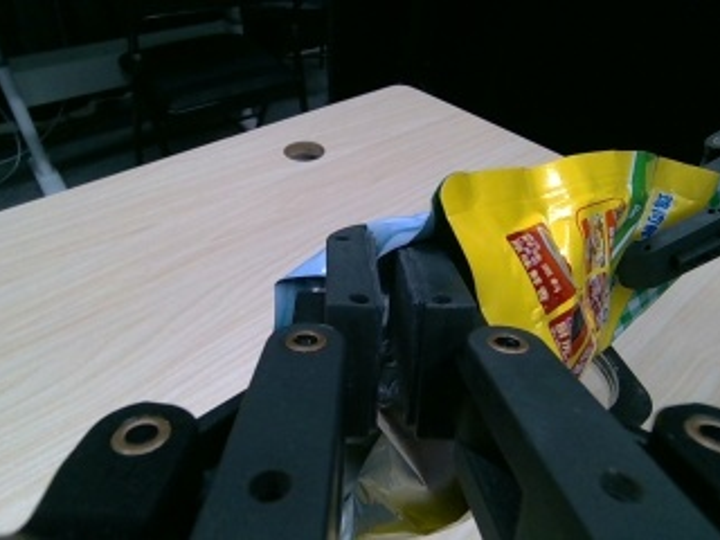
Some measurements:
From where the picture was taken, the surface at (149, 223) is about 48 cm away.
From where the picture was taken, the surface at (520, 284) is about 12 cm away.
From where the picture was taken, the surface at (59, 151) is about 175 cm away.
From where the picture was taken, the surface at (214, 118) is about 121 cm away.
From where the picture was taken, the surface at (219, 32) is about 153 cm away.
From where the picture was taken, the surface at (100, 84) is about 149 cm away.
